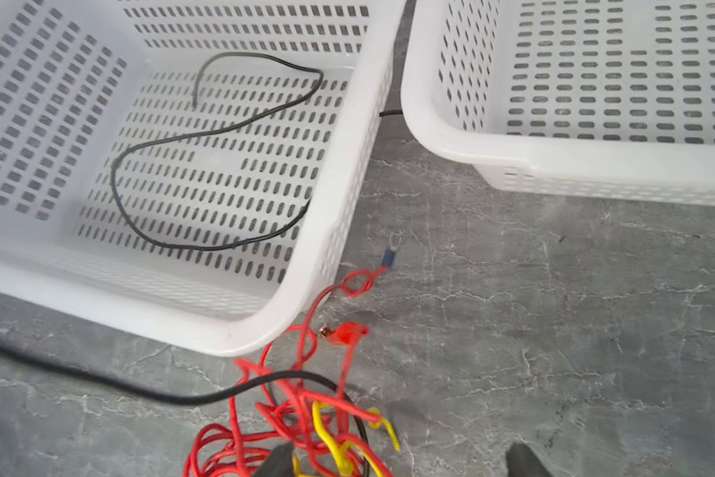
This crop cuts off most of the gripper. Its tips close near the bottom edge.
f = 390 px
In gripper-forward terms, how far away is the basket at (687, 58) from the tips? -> Approximately 8.8 in
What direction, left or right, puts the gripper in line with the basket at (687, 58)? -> Right
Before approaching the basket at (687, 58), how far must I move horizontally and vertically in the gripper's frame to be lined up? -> Right: 7.8 in, up: 3.0 in
